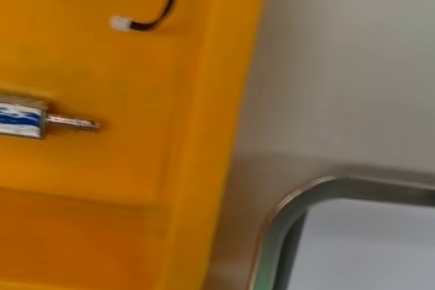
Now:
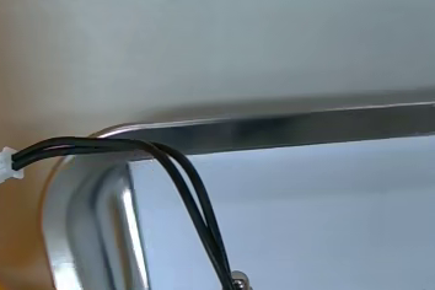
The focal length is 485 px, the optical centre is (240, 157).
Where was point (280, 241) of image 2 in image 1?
[387, 277]
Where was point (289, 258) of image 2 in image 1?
out of view
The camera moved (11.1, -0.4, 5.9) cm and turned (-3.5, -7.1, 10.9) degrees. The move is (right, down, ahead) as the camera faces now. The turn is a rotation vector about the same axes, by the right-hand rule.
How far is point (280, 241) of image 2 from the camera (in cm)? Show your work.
Match in image 1: (387, 277)
Lens distortion: small
Corrected for the turn = (387, 277) rotated by (3.5, 7.1, -10.9) degrees = (471, 215)
Parallax in x = 471 - 280 = 191 px
Pixels from centre = 471 - 240 = 231 px
Depth = (focal length * move right - pixels from centre * move ahead) / parallax = (485 * 11.1 - 231 * 5.9) / 191 = (5383.5 - 1362.9) / 191 = 4020.6 / 191 = 21.1 cm
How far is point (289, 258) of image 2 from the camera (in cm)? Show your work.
Match in image 1: out of view, so can't triangulate
Depth: about 21.4 cm
